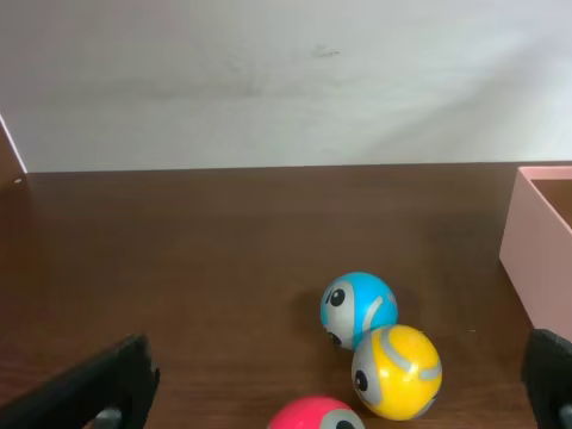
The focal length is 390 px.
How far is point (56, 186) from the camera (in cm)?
59.6
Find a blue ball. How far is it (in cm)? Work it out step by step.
Position in the image: (359, 305)
Edge pixels: (324, 328), (387, 287)
Apparent size = sqrt((387 - 324)^2 + (328 - 287)^2) = 75 px
Physical size ≈ 5.6 cm
Distance from the camera = focal length * physical size / apparent size = 390 * 5.6 / 75 = 29.1 cm
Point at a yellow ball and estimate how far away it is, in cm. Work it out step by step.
Position in the image: (396, 359)
Edge pixels: (352, 372), (441, 372)
Apparent size = 441 - 352 = 89 px
Physical size ≈ 5.5 cm
Distance from the camera = focal length * physical size / apparent size = 390 * 5.5 / 89 = 24.1 cm
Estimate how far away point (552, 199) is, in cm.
35.9
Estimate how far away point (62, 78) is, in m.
0.569
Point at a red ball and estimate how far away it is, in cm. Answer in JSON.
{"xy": [314, 411], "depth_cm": 20.3}
